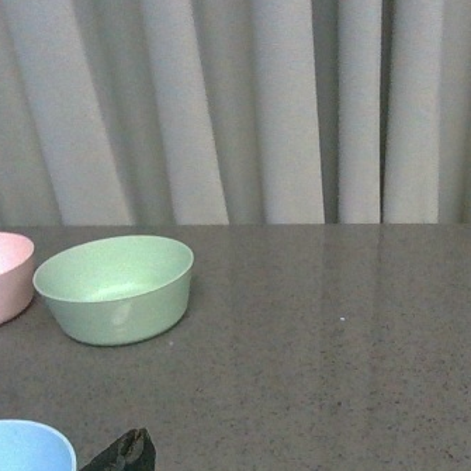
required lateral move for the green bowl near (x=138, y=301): left
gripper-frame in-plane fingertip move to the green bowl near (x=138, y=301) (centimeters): left 13.3, down 11.6
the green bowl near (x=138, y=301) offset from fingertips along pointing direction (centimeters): 26.3
